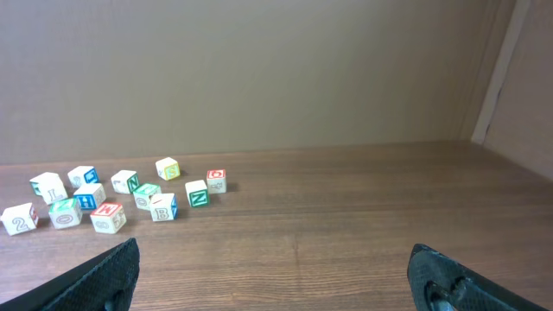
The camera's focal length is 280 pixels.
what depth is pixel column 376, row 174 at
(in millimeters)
528
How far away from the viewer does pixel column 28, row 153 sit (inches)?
23.3
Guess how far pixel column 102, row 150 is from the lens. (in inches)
23.8
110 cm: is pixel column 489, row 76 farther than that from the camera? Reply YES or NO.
NO
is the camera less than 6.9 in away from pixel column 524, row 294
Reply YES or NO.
NO
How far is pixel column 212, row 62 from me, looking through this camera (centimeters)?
54.9
